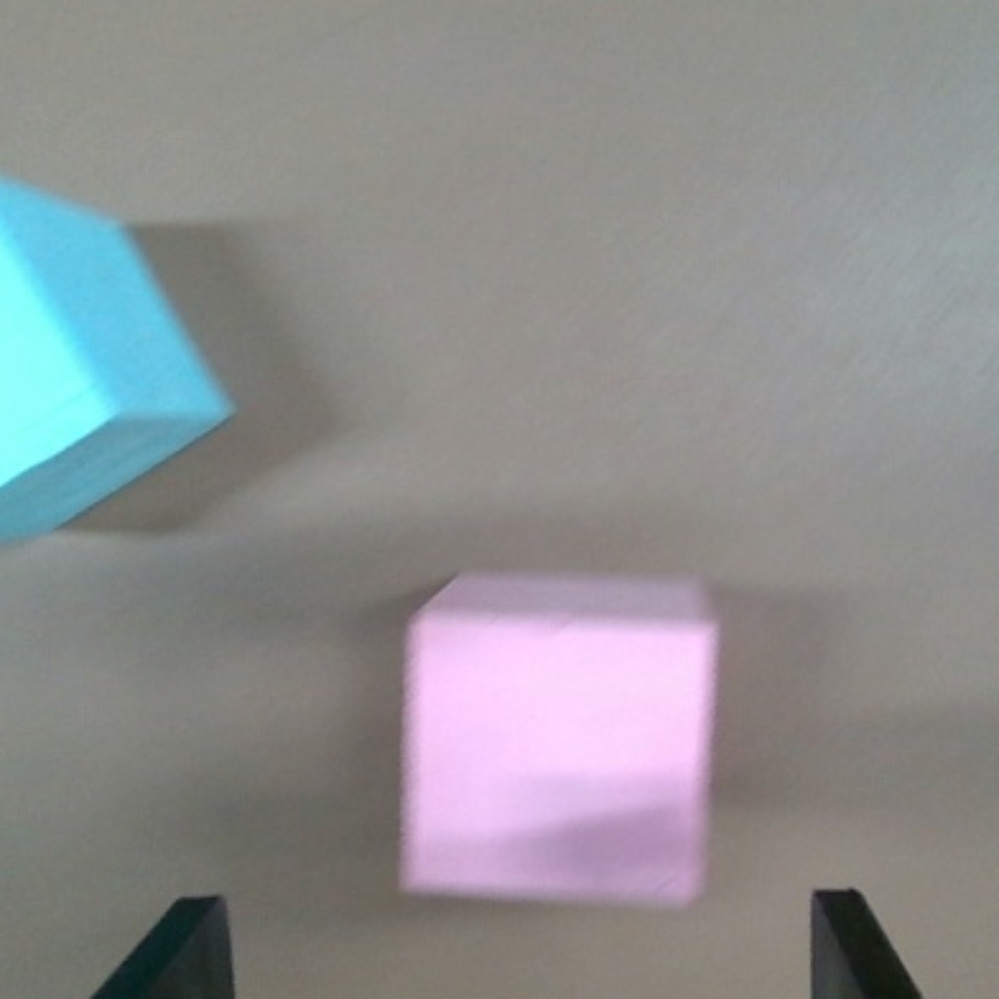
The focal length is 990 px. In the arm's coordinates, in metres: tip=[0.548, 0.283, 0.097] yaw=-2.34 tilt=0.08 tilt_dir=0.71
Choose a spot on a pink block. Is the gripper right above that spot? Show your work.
Pink block: pixel (559, 689)
Spot straight below the gripper: (552, 809)
Offset right in the image ≈ 0.001 m
Offset up in the image ≈ 0.026 m
Image right, in the arm's axes = (cos(yaw), sin(yaw)) = (cos(-2.34), sin(-2.34)) = (-0.696, -0.718)
Image up, in the arm's axes = (-sin(yaw), cos(yaw)) = (0.718, -0.696)
Move = offset right * image right + offset up * image up = 0.001 * (-0.696, -0.718) + 0.026 * (0.718, -0.696) = (0.018, -0.019) m
Target = tip + move = (0.548, 0.283) + (0.018, -0.019) = (0.566, 0.264) m
Length of the move = sqrt(0.018^2 + (-0.019)^2) = 0.026 m
Lined up (within 0.02 m)? 0.026 >= 0.02, so no
